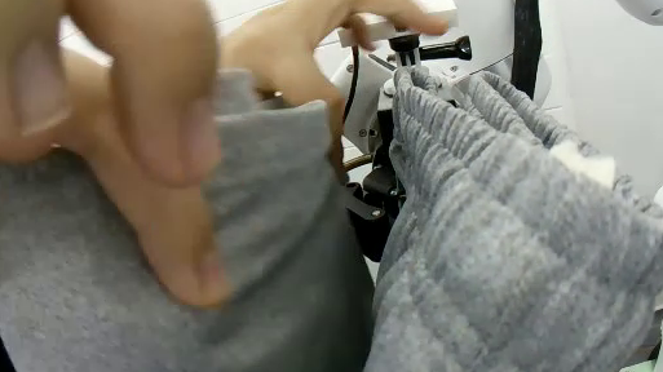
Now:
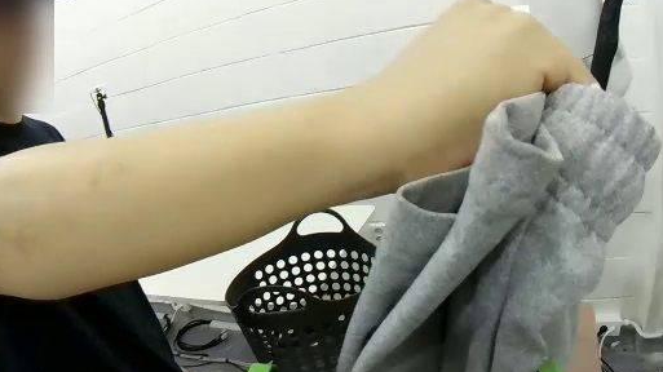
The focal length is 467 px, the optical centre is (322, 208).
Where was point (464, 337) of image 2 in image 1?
moved
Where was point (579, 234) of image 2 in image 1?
moved
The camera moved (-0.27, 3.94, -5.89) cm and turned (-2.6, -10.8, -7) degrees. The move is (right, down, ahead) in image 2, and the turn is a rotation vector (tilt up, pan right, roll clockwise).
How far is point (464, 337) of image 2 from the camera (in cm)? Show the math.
Same point in image 1: it moved, so can't triangulate
Estimated depth ≈ 12.3 cm
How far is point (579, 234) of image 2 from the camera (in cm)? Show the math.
Same point in image 1: it moved, so can't triangulate
Estimated depth ≈ 12.3 cm
